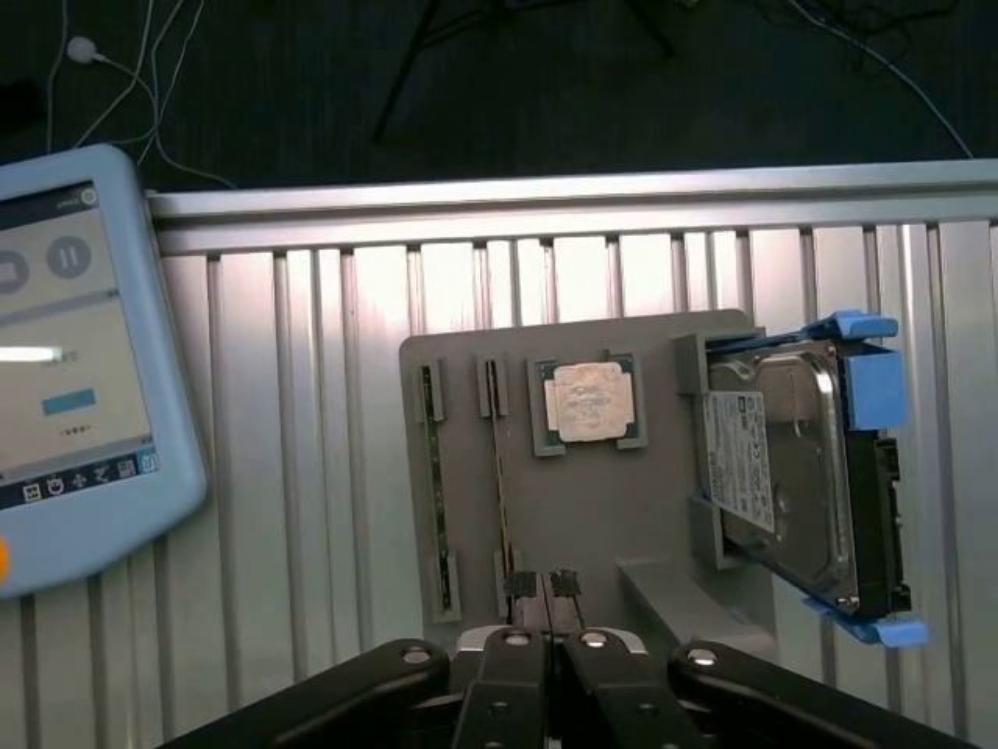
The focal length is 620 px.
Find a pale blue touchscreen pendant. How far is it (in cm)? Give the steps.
Position in the image: (63, 342)
Edge pixels: (103, 145), (103, 567)
Size in the image = 567 − 145 = 422 px
True size ≈ 23.0 cm
Distance from the camera = focal length × true size ÷ size in the image = 620 × 23.0 ÷ 422 = 33.8 cm
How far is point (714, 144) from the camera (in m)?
1.210
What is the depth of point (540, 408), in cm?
34.8
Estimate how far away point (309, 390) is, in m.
0.367
